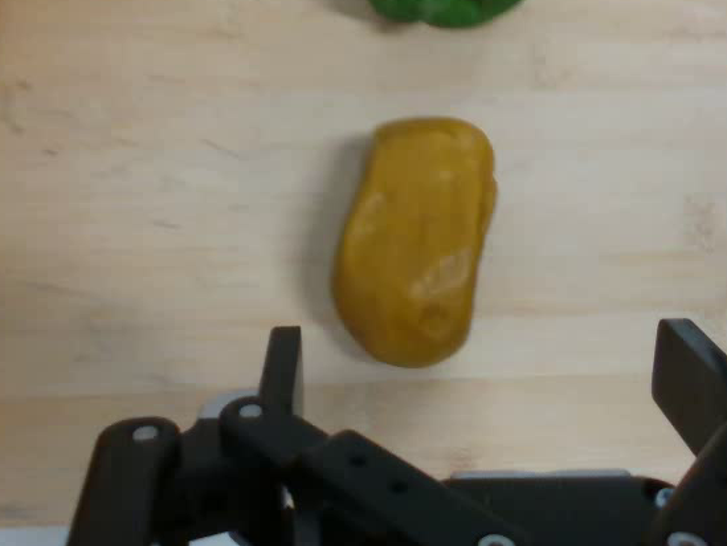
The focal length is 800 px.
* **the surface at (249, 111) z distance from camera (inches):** 12.5
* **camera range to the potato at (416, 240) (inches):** 11.1
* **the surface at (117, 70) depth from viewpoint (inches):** 12.4
